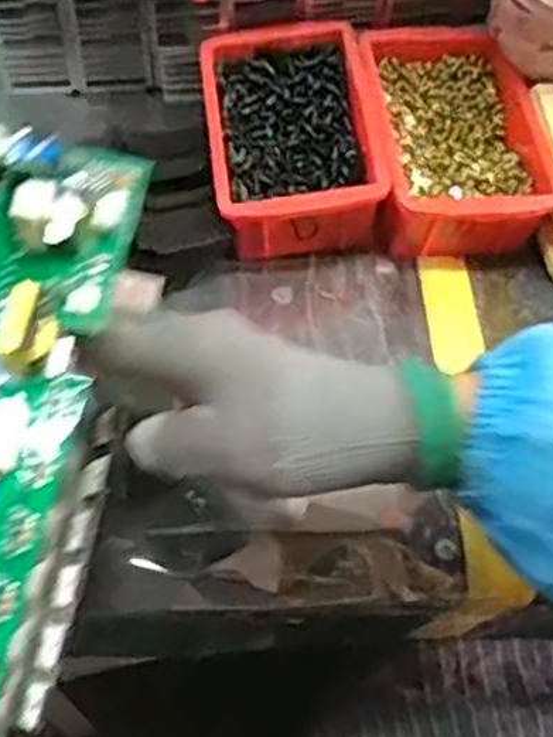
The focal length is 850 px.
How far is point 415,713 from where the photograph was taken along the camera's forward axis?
1.731 feet

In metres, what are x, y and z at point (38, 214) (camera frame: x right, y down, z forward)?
(-0.084, -0.054, 0.297)

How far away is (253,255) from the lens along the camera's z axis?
51.3 cm

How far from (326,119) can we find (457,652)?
34.7cm

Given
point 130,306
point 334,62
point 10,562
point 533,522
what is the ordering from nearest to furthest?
point 10,562 → point 533,522 → point 130,306 → point 334,62

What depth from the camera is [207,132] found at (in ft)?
1.670

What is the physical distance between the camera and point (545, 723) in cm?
49.7

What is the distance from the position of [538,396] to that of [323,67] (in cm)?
31.2

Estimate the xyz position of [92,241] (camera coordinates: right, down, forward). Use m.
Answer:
(-0.070, -0.048, 0.319)

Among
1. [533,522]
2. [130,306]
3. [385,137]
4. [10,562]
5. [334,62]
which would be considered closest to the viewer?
[10,562]

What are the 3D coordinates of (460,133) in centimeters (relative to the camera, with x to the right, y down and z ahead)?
(11.4, -14.7, 54.3)

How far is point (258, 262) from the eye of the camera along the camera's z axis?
1.698ft

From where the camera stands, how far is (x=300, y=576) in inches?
16.77

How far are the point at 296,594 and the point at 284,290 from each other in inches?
7.16

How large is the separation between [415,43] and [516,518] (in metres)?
0.342

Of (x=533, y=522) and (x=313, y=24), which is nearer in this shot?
(x=533, y=522)

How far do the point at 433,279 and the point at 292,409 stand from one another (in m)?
0.228

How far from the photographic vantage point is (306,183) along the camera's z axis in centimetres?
50.6

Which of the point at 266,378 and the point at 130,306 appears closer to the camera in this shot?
the point at 266,378

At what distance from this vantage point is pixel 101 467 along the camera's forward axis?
359 millimetres

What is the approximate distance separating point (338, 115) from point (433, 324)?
145 millimetres

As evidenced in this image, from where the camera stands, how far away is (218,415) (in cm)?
30.7

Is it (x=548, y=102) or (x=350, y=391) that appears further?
(x=548, y=102)
